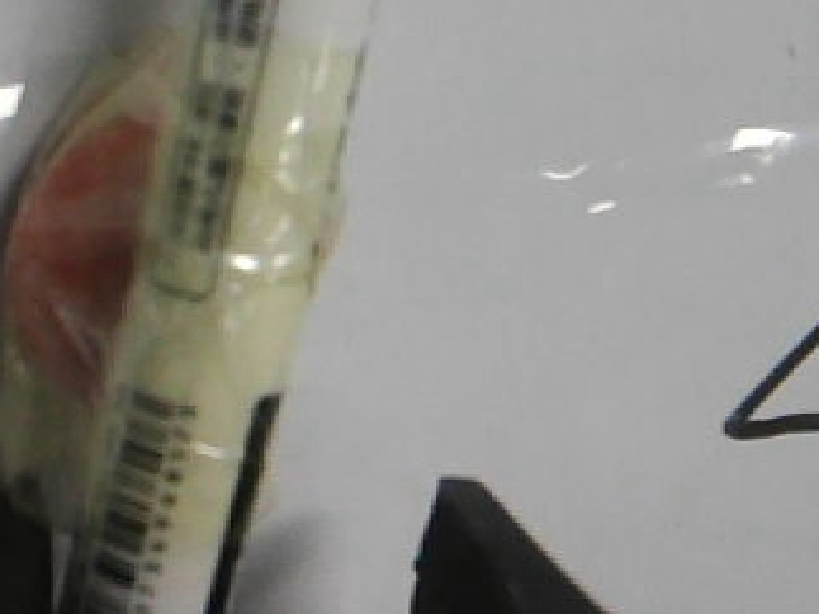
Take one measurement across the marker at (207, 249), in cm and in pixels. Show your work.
Actual size ~ 1.4 cm
Endpoints: (146, 236), (316, 274)
Size in pixels = sqrt((316 - 146)**2 + (274 - 236)**2) = 174 px
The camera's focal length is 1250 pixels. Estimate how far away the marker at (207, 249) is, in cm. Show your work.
Depth = focal length * actual size / size in pixels = 1250 * 1.4 / 174 = 10.1 cm
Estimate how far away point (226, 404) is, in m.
0.096
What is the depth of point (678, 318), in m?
0.158
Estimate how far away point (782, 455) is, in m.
0.171
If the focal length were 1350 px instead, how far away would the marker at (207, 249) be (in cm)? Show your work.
Depth = focal length * actual size / size in pixels = 1350 * 1.4 / 174 = 10.9 cm
